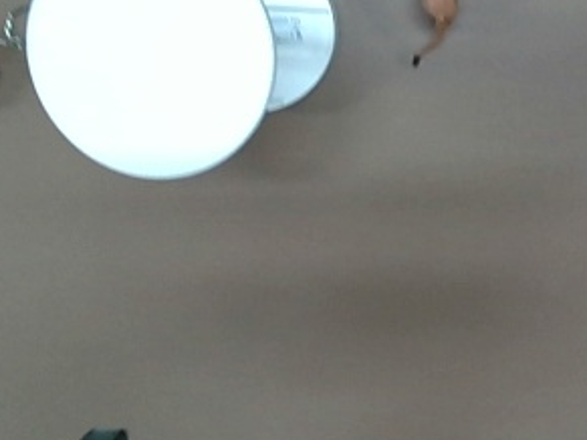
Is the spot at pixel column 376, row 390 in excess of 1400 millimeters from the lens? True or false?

False

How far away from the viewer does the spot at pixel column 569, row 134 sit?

580 millimeters

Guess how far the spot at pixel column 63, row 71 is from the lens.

377 millimeters

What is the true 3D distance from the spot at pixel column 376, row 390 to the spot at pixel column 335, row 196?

167 millimeters

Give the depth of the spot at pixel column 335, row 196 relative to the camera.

616 millimeters

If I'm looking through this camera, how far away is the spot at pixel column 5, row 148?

635 millimeters

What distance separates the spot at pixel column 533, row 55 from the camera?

567 millimeters

